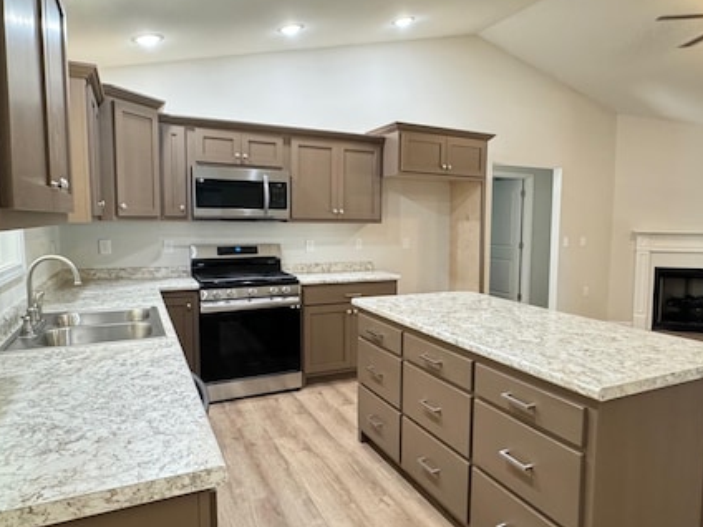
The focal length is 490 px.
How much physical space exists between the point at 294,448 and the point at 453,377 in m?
1.41

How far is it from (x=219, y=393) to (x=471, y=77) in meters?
4.04

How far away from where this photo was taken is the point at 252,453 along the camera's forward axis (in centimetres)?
301

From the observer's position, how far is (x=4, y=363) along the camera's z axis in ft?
5.84

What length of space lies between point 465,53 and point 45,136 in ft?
16.1

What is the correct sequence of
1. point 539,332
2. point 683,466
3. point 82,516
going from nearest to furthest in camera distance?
point 82,516, point 683,466, point 539,332

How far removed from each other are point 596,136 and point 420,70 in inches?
105

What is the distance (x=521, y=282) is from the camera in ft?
21.7

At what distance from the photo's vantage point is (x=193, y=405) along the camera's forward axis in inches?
53.6

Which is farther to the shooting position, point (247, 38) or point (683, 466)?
point (247, 38)

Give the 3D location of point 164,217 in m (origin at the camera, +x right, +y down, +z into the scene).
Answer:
(-1.37, -0.34, 3.88)

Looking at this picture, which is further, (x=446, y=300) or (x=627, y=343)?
(x=446, y=300)

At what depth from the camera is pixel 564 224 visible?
5.96m

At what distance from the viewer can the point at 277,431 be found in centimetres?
330

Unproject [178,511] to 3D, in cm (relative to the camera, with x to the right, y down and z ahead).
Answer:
(-33, 48, 100)

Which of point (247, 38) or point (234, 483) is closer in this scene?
point (234, 483)

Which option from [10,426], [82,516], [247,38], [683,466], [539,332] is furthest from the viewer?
[247,38]

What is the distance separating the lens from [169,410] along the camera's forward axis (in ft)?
4.35

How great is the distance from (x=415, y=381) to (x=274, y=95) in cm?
309

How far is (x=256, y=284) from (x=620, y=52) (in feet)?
13.6

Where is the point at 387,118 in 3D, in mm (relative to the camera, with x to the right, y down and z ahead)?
(377, -1440, 4904)

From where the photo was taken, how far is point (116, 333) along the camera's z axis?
2504 mm

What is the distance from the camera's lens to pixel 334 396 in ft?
12.9
